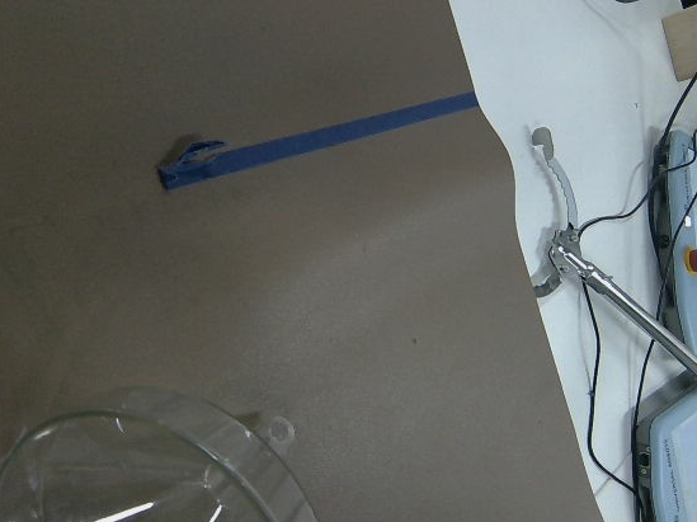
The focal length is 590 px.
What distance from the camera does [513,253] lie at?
389 millimetres

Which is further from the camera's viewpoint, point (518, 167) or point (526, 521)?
point (518, 167)

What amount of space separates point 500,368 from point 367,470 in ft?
0.38

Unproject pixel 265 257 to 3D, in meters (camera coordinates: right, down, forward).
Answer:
(-0.039, -0.002, 0.276)

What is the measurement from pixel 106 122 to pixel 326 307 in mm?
131

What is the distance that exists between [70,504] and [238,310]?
9.7 centimetres

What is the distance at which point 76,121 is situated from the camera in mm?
230

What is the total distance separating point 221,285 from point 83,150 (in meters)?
0.08

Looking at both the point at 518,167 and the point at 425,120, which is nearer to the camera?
the point at 425,120

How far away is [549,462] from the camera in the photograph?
15.45 inches

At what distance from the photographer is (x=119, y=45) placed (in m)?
0.24

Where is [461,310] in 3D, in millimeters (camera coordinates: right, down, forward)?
(68, 30, 355)

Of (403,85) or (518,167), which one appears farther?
(518,167)

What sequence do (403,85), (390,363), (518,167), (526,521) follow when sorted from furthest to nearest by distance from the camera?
(518,167)
(526,521)
(403,85)
(390,363)

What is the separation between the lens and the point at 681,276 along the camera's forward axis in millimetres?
706

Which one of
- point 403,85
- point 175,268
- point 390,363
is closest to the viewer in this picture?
point 175,268

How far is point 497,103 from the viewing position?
56.6 centimetres

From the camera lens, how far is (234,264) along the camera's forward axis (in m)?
0.27

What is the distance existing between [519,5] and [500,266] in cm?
36.0

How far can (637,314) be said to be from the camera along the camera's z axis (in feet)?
2.05

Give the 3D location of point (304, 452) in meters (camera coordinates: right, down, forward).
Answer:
(-0.021, 0.090, 0.279)

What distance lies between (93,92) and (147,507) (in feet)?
0.54

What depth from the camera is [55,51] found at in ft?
0.75
